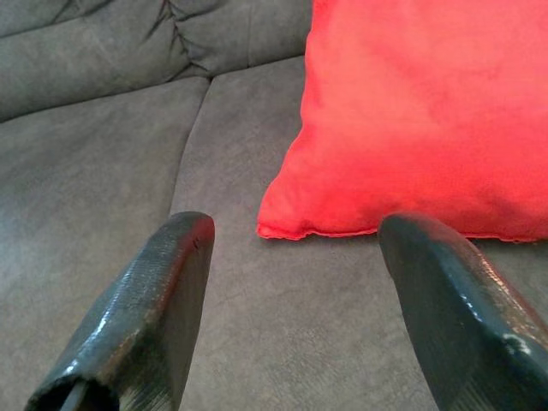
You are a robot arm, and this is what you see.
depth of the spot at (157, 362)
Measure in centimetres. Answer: Close to 6.0 cm.
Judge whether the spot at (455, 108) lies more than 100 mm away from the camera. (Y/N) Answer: Y
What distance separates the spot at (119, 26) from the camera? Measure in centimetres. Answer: The camera is 55.7 cm from the spot at (119, 26).
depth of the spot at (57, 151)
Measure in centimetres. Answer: About 51.1 cm from the camera.
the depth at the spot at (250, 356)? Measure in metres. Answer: It's about 0.297 m away.
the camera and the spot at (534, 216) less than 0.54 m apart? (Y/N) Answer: Y
